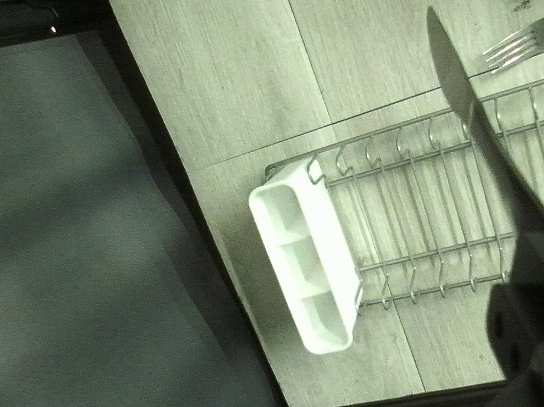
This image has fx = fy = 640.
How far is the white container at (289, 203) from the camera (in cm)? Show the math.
Actual size ≈ 16.6 cm
Edges: (279, 170), (341, 349)
Apparent size = √((341 - 279)² + (349 - 170)²) = 189 px
Depth = focal length · actual size / apparent size = 640 · 16.6 / 189 = 56.2 cm
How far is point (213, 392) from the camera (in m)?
0.637
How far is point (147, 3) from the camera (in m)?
0.570
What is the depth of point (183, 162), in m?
0.629
